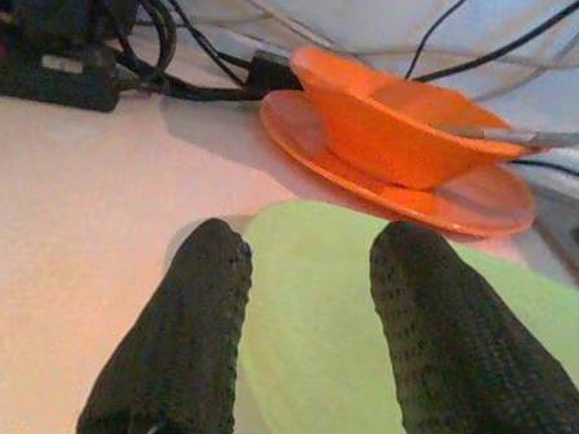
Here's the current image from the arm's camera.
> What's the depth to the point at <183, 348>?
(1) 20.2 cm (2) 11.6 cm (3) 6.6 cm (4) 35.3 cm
3
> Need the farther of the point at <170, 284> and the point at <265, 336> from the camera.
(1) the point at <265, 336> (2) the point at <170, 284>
1
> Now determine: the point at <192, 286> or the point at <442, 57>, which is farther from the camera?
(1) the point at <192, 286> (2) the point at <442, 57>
2
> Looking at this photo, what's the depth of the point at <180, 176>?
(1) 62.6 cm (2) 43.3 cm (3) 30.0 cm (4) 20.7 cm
3
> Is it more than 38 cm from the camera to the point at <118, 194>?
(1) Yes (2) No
2
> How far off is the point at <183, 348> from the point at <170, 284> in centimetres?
1.5 cm.
